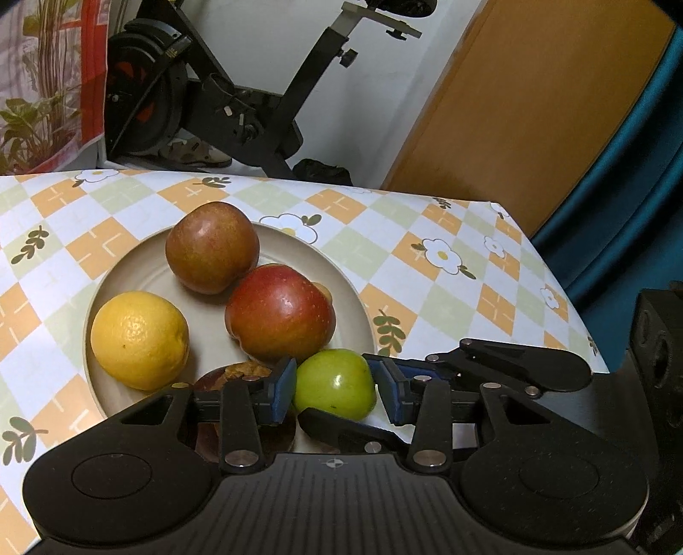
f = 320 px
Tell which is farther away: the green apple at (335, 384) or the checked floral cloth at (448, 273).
That would be the checked floral cloth.
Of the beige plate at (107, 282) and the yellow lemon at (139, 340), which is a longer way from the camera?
The beige plate.
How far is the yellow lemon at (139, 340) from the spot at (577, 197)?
Somewhere around 66.4 cm.
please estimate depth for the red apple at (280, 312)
Roughly 17.0 cm from the viewpoint.
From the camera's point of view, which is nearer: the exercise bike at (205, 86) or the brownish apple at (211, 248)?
The brownish apple, I think.
